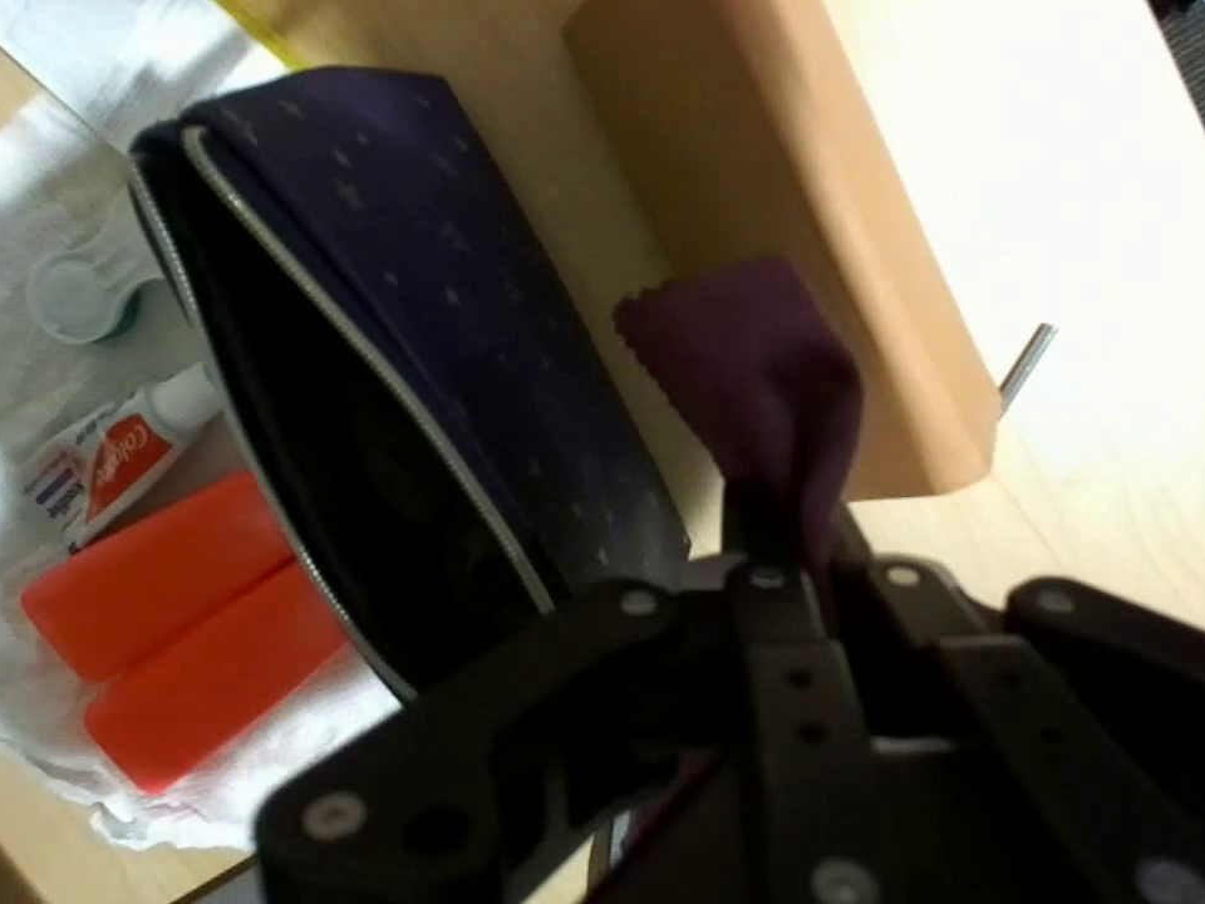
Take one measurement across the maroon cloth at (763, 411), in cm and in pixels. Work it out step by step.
Actual size ≈ 2.8 cm
Edge pixels: (710, 450), (846, 351)
Size in the image = √((846 - 710)² + (450 - 351)²) = 168 px
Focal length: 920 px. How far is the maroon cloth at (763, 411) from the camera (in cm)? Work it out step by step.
Depth = focal length × actual size / size in the image = 920 × 2.8 / 168 = 15.3 cm
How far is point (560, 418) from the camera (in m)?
0.238
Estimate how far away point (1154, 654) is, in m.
0.110
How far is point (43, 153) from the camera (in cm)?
29.3
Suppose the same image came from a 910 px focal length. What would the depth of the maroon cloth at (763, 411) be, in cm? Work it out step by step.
Depth = focal length × actual size / size in the image = 910 × 2.8 / 168 = 15.2 cm
